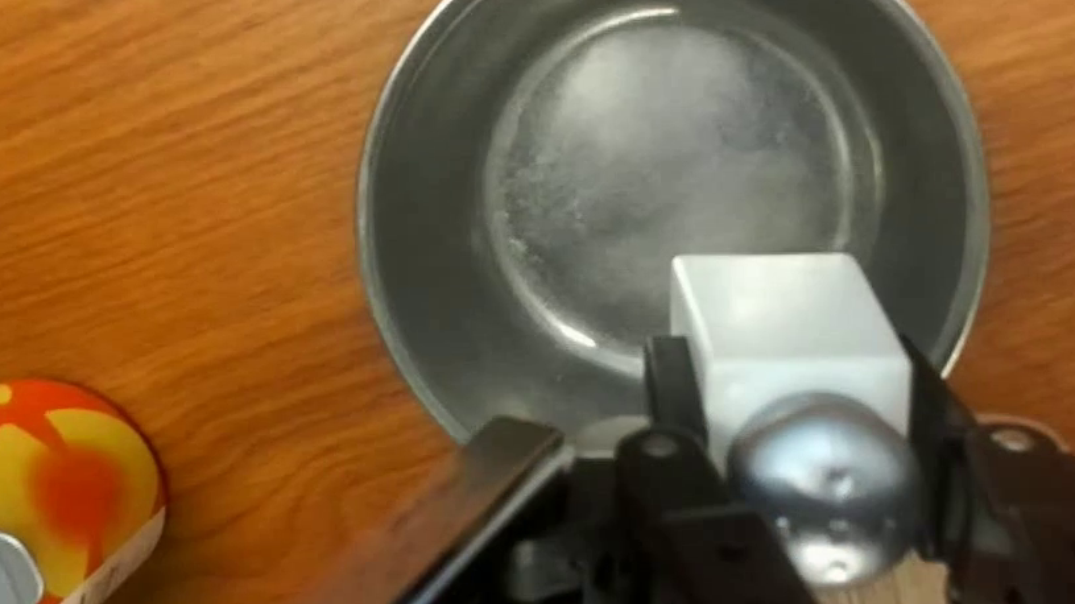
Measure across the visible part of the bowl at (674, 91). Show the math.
Real size ≈ 12.5 cm
Edges: (357, 211), (970, 108)
Size in the image = sqrt((970 - 357)^2 + (211 - 108)^2) = 622 px
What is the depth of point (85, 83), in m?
0.238
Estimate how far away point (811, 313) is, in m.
0.160
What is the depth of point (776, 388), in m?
0.144
